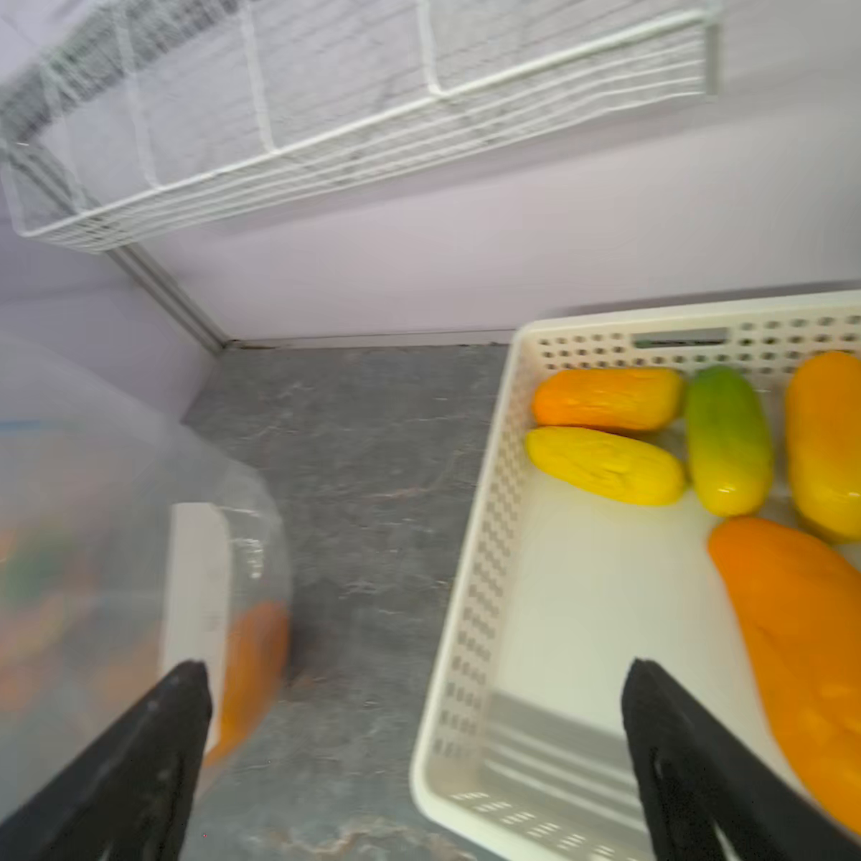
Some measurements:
For the fingers to line up with the white perforated basket at pixel column 587, row 581, the hand should shift 13.1 centimetres to the right.
Measured along the approach axis, the fingertips are short of the white perforated basket at pixel column 587, row 581 by 21.2 centimetres.
